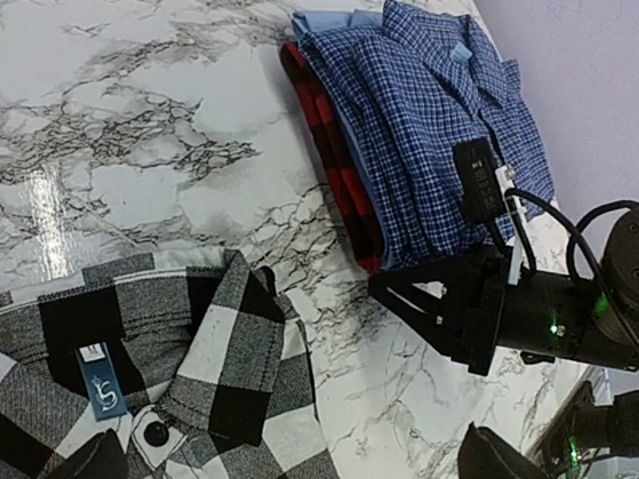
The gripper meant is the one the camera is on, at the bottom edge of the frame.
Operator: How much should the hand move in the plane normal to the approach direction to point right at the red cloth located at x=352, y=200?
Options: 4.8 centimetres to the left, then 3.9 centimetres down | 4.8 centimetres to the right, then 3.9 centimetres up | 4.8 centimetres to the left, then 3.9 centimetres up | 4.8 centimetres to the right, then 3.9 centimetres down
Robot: 4.8 centimetres to the right, then 3.9 centimetres down
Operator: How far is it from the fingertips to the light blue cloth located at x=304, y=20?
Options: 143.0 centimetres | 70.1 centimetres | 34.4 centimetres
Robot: 34.4 centimetres
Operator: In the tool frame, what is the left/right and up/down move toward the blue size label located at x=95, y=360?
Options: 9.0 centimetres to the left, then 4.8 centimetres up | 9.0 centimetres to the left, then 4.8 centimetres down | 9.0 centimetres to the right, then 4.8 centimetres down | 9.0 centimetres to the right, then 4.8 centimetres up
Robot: 9.0 centimetres to the left, then 4.8 centimetres down
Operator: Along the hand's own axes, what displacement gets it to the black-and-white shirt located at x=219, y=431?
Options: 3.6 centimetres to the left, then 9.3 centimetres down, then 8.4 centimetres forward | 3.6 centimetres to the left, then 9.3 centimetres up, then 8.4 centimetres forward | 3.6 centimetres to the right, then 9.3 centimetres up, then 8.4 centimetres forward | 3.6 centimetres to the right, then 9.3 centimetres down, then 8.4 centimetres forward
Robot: 3.6 centimetres to the left, then 9.3 centimetres down, then 8.4 centimetres forward
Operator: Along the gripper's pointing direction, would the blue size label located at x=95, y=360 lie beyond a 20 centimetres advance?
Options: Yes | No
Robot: No
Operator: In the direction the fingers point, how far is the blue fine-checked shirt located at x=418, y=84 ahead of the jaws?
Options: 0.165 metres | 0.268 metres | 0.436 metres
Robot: 0.268 metres
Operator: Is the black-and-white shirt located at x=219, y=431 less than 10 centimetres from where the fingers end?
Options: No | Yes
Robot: No
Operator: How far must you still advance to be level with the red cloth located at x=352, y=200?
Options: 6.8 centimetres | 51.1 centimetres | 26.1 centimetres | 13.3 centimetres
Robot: 26.1 centimetres
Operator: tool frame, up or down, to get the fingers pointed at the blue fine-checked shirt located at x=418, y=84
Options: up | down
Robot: up
